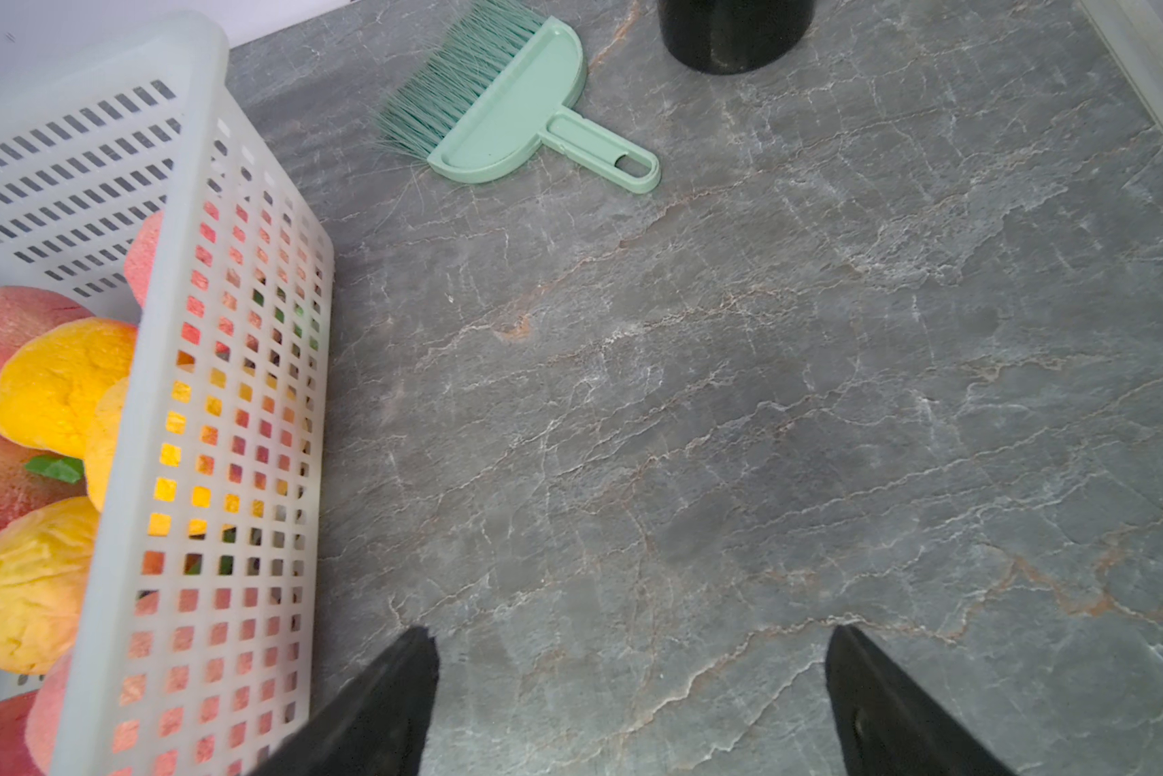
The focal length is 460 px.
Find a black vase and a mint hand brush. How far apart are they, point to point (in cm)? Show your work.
Black vase: at (721, 35), depth ≈ 24.7 cm
Mint hand brush: at (472, 114), depth ≈ 28.3 cm
Offset in the image plane ≈ 14.8 cm
Depth offset = 28.3 - 24.7 = 3.6 cm
Straight-line distance = sqrt(offset in the image plane^2 + depth offset^2) = sqrt(14.8^2 + 3.6^2) = 15.2 cm
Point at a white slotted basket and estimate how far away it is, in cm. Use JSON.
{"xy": [123, 137], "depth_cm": 23.2}
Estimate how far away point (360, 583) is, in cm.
21.6
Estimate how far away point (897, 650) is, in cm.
16.7
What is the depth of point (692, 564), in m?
0.19
